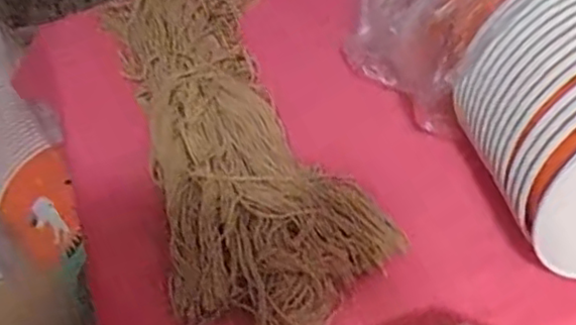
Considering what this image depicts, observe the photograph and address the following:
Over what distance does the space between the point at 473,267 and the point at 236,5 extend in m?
0.354

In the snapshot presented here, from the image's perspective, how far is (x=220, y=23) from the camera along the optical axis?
63.1 centimetres

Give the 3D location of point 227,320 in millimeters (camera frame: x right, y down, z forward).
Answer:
(-37, 98, 424)

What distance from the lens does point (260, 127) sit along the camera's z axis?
497 millimetres

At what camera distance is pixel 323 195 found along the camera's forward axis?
455mm

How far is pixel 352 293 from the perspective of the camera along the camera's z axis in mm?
428

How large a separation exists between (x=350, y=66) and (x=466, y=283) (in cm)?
22.1

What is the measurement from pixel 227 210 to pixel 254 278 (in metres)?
0.052

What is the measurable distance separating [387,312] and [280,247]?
81 millimetres

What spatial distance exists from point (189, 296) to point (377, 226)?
13.1 centimetres

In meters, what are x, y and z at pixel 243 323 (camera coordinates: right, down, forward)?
(-0.027, 0.099, 0.422)

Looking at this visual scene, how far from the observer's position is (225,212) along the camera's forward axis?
0.446 meters

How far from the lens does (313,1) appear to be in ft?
2.441

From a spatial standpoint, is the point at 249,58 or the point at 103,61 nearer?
the point at 249,58

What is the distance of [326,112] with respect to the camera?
0.606m

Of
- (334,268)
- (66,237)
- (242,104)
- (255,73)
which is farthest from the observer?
(66,237)

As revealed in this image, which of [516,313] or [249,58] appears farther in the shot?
[249,58]

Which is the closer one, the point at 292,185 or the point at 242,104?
the point at 292,185

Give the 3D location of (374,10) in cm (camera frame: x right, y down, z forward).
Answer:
(7.1, -12.4, 54.2)

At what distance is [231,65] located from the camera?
575 mm

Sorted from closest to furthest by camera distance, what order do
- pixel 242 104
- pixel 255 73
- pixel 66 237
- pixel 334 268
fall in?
1. pixel 334 268
2. pixel 242 104
3. pixel 255 73
4. pixel 66 237

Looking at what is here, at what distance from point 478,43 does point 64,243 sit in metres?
0.455

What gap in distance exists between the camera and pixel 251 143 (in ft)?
1.624
